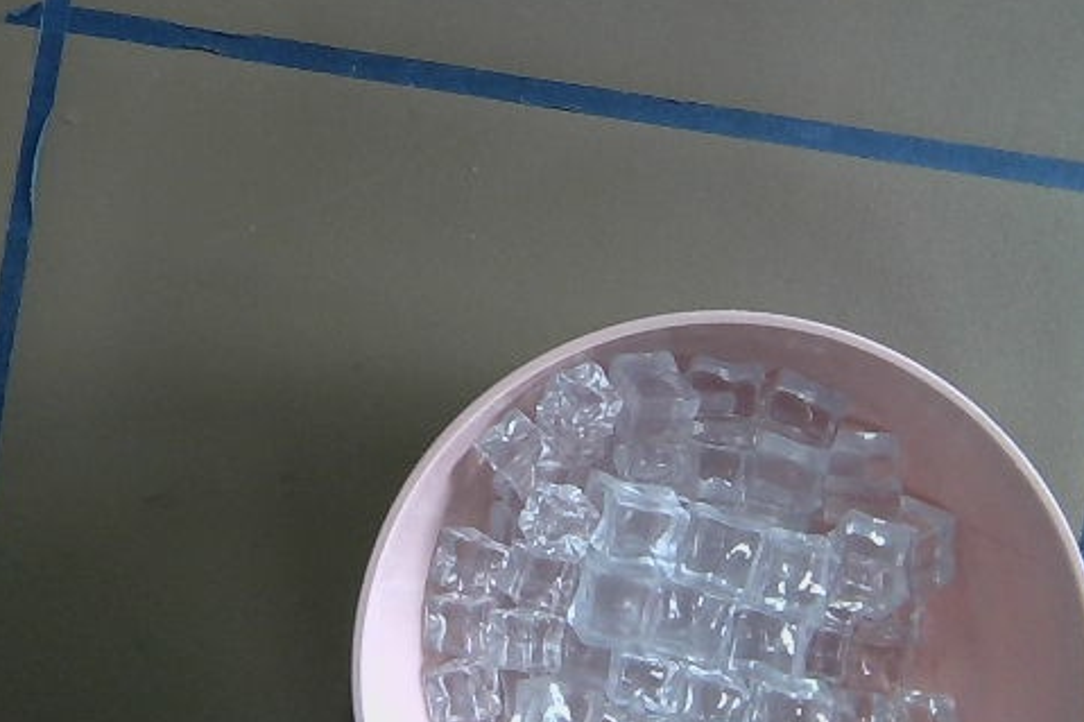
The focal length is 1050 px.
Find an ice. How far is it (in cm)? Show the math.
Position in the image: (465, 691)
Opposite edges: (427, 698), (499, 691)
Size in pixels = √((499 − 427)² + (698 − 691)²) = 72 px
Real size ≈ 2.3 cm
Depth = focal length × real size / size in pixels = 1050 × 2.3 / 72 = 33.5 cm
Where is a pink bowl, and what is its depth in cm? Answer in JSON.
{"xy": [1012, 634], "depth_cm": 30.8}
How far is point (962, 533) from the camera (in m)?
0.323
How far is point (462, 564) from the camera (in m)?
0.341
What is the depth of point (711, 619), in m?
0.327
